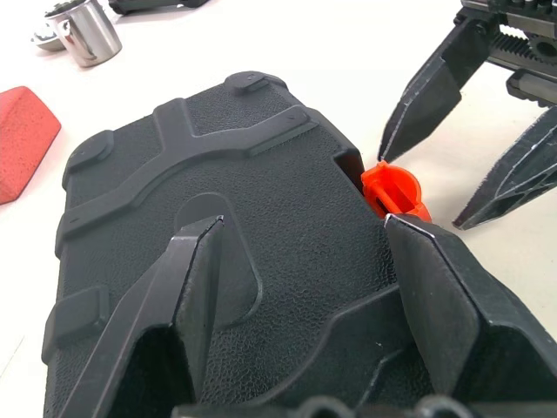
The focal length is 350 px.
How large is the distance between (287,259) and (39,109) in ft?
1.080

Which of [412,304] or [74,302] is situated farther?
[74,302]

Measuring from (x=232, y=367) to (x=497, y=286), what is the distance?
0.066 m

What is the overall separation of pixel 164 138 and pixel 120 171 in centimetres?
2.7

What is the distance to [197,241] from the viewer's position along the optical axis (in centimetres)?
8.5

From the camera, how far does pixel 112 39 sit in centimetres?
41.8

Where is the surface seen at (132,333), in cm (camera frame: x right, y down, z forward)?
(-2.5, 2.1, 5.8)

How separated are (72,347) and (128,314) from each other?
2.54 inches

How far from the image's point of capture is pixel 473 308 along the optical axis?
0.060m

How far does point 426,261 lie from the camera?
76mm

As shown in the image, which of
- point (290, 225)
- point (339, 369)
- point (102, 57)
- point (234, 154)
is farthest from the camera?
point (102, 57)

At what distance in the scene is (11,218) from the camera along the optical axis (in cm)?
25.2

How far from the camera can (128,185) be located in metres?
0.146

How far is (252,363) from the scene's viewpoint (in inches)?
3.57

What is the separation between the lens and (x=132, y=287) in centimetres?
6.8

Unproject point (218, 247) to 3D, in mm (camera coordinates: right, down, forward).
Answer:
(-18, 11, 103)

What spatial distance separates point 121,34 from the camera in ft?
1.522

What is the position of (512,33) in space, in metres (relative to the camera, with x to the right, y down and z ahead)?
(0.103, -0.079, 0.151)

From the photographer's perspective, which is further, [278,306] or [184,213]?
[184,213]

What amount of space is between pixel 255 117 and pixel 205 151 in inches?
1.09

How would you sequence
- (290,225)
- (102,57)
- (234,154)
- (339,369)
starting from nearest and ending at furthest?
1. (339,369)
2. (290,225)
3. (234,154)
4. (102,57)

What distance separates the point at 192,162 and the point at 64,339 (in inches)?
3.08
